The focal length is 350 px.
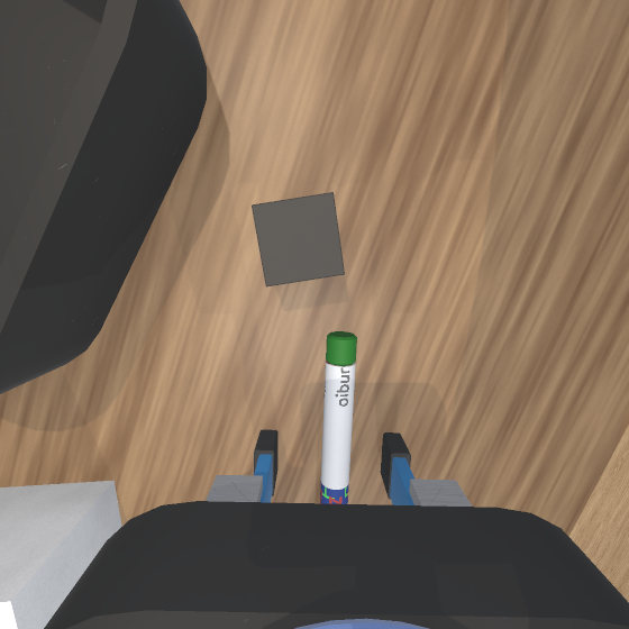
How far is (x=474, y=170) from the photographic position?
140 millimetres

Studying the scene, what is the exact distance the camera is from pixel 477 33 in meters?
0.132

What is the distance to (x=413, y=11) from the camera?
5.12 inches

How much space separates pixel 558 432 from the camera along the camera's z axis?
0.161m

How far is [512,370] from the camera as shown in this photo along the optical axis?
6.11 inches

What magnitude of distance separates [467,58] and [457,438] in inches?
6.22

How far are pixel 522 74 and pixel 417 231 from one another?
0.071m

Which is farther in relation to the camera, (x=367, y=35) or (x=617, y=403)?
(x=617, y=403)

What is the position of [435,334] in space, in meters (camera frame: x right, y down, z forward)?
(0.053, 0.009, 0.152)

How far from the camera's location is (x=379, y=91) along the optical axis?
0.135 m

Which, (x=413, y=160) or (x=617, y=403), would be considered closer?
(x=413, y=160)

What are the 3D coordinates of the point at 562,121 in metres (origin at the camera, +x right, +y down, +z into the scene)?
(0.098, -0.076, 0.138)

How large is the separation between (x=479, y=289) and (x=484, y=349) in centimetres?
2.7

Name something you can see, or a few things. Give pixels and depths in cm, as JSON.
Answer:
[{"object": "block", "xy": [299, 239], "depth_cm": 11.7}, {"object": "marker", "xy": [337, 417], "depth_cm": 14.4}, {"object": "cube", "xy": [49, 545], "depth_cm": 12.5}]

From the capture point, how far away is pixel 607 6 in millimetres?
131

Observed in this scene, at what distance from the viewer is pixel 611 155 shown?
0.461 feet

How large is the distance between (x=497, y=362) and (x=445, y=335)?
2.7cm

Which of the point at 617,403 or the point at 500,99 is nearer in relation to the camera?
the point at 500,99
